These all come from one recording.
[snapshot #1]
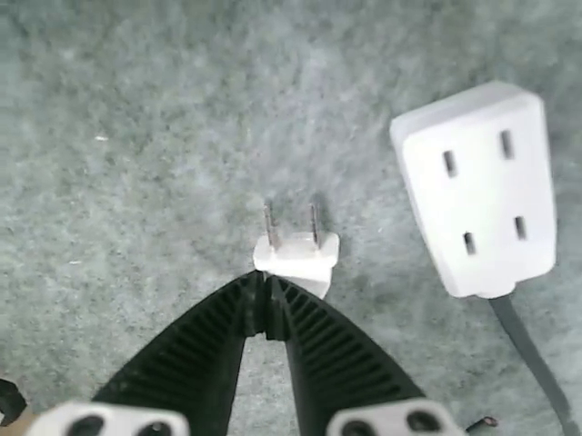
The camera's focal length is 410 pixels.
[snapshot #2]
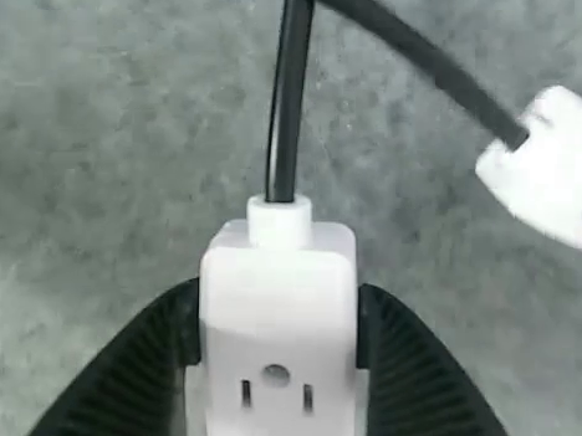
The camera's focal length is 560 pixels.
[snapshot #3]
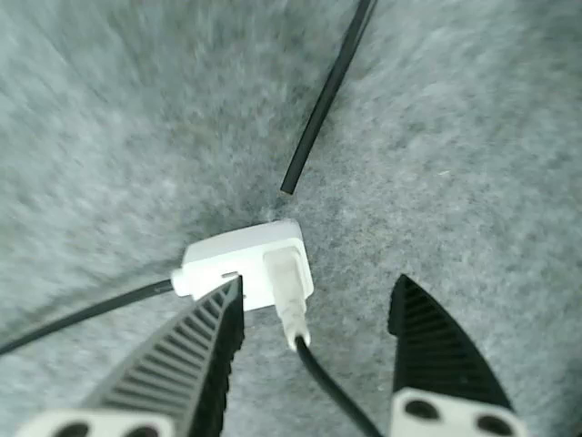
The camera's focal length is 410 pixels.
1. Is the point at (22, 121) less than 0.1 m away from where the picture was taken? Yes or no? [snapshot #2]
no
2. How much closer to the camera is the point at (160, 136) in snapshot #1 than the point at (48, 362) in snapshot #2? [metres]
0.110 m
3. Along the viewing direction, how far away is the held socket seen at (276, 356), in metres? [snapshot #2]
0.114 m
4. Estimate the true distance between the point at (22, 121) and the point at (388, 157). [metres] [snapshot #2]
0.114 m
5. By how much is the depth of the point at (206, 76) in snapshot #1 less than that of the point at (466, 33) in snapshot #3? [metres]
0.055 m
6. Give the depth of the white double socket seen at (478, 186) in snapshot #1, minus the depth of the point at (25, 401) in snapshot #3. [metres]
-0.126 m
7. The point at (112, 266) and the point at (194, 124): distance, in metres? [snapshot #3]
0.078 m
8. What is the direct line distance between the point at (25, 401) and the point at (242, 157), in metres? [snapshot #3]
0.181 m
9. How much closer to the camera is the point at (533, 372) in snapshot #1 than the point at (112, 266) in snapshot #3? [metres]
0.049 m
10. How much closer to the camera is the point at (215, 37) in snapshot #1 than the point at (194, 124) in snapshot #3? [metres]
0.071 m
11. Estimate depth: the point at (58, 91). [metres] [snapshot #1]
0.105 m
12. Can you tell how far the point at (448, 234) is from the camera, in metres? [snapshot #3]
0.187 m
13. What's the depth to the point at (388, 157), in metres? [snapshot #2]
0.170 m
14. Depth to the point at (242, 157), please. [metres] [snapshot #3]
0.173 m
